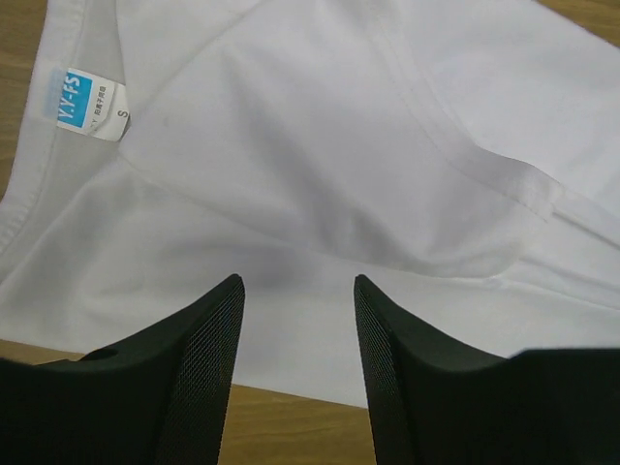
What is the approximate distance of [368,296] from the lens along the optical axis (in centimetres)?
11.9

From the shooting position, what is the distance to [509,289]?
23.2 cm

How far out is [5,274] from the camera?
0.170m

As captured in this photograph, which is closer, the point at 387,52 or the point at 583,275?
the point at 387,52

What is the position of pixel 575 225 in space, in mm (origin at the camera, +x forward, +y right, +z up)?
(233, 163, 8)

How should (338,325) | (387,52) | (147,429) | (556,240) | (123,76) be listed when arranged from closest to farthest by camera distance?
(147,429) → (123,76) → (387,52) → (338,325) → (556,240)

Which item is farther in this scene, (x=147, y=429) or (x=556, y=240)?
(x=556, y=240)

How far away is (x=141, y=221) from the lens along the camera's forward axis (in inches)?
6.98

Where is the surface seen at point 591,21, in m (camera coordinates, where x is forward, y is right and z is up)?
(0.205, 0.152, 0.118)

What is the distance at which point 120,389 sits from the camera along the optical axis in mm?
57

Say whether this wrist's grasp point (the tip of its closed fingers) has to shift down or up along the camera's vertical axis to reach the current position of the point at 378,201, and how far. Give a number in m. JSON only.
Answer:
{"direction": "up", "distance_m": 0.035}

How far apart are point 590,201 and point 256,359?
0.730ft

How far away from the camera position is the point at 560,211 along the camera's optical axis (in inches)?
8.99

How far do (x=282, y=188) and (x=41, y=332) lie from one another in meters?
0.134

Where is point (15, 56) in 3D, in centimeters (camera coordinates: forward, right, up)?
(15.3, -12.1, 7.4)

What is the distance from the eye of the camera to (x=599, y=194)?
0.232 metres

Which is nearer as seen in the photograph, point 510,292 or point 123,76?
point 123,76

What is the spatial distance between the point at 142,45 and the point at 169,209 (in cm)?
7.2

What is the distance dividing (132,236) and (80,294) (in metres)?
0.037

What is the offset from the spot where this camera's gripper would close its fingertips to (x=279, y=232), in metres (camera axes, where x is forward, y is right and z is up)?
(0.042, -0.011, 0.019)

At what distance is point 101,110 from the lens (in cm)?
16.4

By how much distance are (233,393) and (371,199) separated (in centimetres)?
13.0

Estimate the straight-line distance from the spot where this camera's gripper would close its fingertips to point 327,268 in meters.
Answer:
0.054

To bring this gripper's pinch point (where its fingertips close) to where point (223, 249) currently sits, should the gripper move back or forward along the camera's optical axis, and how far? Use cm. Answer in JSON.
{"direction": "forward", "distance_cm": 3.9}

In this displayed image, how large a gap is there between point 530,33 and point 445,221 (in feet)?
0.355

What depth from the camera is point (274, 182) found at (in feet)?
0.611

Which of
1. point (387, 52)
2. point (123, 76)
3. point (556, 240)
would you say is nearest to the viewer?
point (123, 76)
